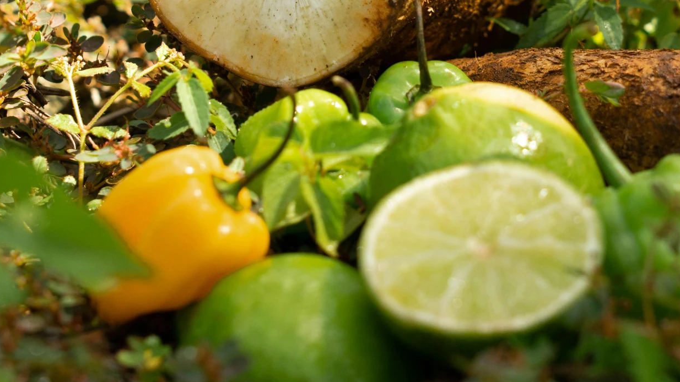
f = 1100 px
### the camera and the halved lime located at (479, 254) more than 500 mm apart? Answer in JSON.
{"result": false}

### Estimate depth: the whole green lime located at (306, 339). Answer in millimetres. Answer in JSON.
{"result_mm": 223}

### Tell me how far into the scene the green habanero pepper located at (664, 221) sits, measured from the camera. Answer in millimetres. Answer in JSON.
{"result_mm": 222}

